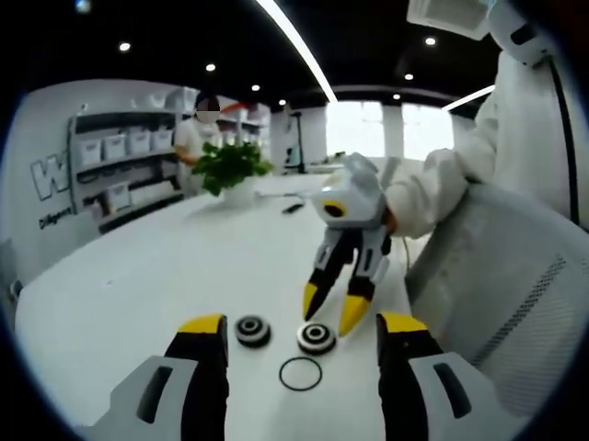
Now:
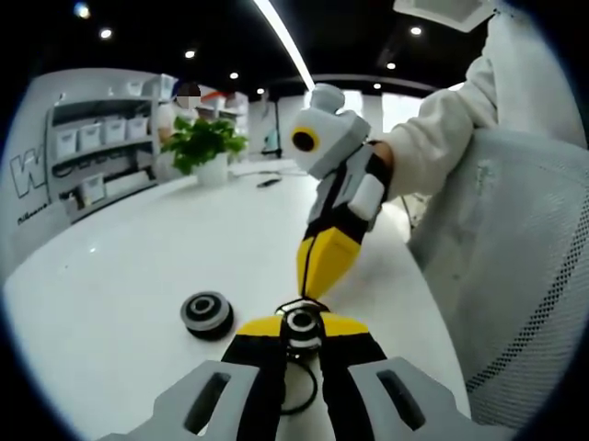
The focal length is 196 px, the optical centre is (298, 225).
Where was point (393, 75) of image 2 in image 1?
[411, 85]
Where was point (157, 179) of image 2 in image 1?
[183, 190]
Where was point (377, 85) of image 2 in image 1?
[397, 96]
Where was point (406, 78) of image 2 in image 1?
[424, 88]
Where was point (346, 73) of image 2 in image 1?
[366, 84]
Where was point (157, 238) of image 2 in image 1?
[198, 262]
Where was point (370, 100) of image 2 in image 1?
[390, 111]
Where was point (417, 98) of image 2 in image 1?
[435, 108]
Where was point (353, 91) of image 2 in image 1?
[373, 102]
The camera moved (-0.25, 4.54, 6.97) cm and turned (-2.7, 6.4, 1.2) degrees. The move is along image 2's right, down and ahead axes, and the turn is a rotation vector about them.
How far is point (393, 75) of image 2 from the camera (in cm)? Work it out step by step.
Same point in image 1: (411, 85)
Lens distortion: too large to triangulate
Depth: about 305.3 cm
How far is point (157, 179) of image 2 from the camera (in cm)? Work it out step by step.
Same point in image 1: (183, 190)
Lens distortion: too large to triangulate
Depth: about 187.7 cm
